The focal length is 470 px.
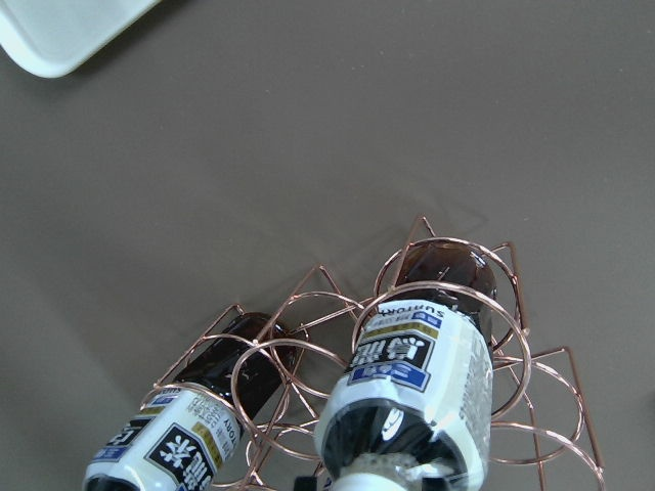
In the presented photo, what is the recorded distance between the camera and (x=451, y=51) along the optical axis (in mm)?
290

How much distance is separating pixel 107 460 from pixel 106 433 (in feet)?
0.939

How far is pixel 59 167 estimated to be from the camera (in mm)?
372

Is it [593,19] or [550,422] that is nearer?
[593,19]

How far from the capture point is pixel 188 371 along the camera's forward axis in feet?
1.071

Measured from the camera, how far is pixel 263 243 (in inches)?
14.54

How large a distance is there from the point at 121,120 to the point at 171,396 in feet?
0.656

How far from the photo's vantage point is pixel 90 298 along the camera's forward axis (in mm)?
423

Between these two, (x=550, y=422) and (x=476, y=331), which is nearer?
(x=476, y=331)

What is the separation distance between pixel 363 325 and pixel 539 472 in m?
0.267

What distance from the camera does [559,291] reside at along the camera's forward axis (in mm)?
344

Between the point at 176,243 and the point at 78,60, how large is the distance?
14.7 centimetres

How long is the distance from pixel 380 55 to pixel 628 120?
15.8 cm

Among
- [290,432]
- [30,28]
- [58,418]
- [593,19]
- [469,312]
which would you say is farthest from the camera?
[58,418]

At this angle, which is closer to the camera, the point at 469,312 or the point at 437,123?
the point at 469,312

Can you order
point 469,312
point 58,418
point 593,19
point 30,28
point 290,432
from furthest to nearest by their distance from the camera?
1. point 58,418
2. point 290,432
3. point 30,28
4. point 593,19
5. point 469,312

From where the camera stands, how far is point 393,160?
1.065ft

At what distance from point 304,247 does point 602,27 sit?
0.776 ft

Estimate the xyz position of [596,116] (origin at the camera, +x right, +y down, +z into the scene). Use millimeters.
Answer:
(165, -79, 291)

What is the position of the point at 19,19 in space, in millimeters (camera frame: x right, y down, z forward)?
(-213, -155, 324)

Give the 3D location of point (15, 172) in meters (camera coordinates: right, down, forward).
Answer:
(-0.252, -0.058, 0.380)

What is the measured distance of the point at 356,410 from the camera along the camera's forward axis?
0.172m

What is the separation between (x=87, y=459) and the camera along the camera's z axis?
1.714ft
